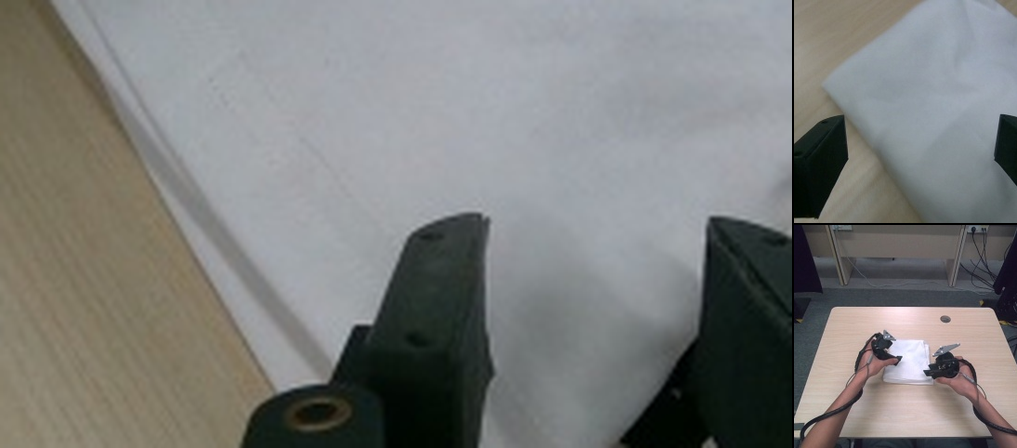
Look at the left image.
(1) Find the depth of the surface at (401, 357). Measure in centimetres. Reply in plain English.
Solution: Looks like 7.1cm.
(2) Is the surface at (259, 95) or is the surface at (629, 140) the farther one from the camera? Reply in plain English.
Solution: The surface at (259, 95), by depth.
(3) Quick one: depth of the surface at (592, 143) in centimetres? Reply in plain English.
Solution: It's 10.8cm away.
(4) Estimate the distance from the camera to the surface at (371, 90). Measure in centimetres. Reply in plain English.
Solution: I'd say 12.6cm.
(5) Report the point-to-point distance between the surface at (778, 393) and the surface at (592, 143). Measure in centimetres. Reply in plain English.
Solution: Best guess: 4.8cm.
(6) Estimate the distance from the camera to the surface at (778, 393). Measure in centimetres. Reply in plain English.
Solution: Roughly 6.9cm from the viewpoint.
